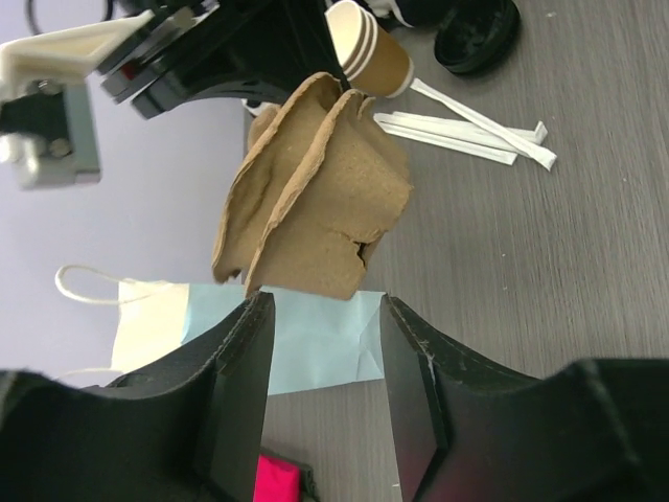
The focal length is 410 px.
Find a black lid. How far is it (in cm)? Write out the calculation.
Position in the image: (477, 33)
Edge pixels: (436, 37), (516, 37)
Apparent size = 516 - 436 = 80 px
Actual size ~ 9.1 cm
Depth = focal length * actual size / apparent size = 410 * 9.1 / 80 = 46.6 cm
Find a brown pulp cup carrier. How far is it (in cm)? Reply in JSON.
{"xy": [342, 198], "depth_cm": 16.6}
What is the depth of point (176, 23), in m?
0.152
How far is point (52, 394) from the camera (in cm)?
3.5
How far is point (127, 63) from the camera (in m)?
0.174
